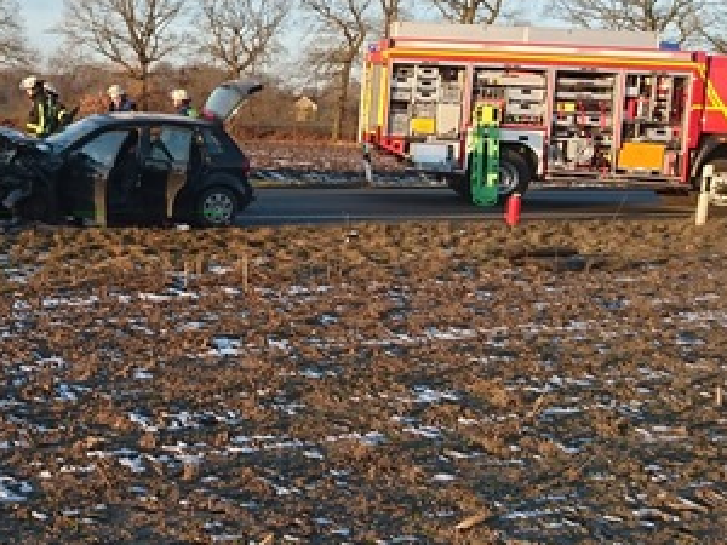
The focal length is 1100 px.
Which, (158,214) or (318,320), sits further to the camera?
(158,214)

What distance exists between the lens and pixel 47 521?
14.7 ft

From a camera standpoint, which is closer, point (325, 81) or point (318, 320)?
point (318, 320)

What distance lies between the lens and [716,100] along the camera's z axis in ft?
65.5

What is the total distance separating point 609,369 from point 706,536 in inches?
114

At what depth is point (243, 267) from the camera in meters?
10.2

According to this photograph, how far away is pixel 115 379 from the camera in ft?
21.8

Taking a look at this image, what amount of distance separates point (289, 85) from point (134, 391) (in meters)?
44.8

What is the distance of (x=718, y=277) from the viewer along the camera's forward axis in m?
12.5

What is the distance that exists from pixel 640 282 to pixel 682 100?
895cm

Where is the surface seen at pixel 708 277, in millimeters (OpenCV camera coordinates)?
(3556, 20, 12489)

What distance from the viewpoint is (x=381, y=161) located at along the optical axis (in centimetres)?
1980

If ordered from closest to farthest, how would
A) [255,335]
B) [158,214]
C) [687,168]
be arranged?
[255,335] → [158,214] → [687,168]

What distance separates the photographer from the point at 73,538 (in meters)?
4.36

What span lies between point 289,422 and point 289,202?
12324 millimetres

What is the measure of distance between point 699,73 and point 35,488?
17.2 metres

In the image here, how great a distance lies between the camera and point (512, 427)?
648 centimetres

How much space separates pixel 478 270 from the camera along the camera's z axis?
11.9m

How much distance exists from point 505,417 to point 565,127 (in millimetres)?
13607

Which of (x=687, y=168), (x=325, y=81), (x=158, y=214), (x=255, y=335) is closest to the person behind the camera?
(x=255, y=335)

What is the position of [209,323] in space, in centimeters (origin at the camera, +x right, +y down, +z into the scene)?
(-118, 39, 840)

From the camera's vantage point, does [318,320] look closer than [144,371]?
No

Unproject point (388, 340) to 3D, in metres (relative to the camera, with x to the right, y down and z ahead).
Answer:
(0.17, 0.49, 8.36)
